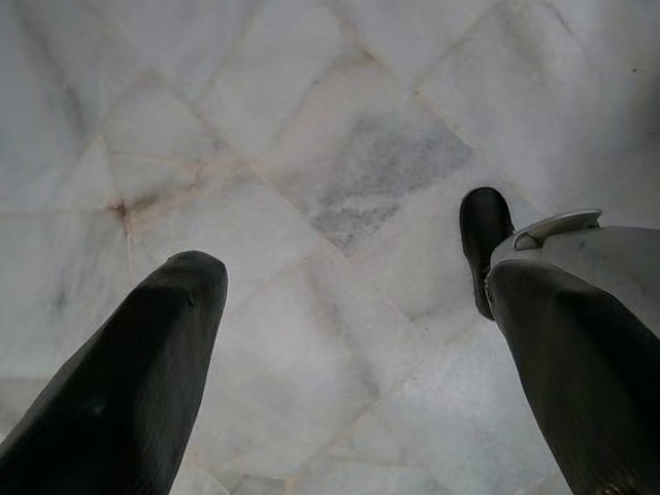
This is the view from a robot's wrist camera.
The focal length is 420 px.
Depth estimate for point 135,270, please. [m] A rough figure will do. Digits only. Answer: 0.72
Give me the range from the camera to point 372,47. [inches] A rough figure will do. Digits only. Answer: 24
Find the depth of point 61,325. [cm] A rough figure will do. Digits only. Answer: 75
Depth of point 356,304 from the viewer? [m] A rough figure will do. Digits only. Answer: 0.67
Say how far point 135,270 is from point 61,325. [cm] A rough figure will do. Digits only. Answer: 18
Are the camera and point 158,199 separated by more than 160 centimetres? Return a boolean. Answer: false
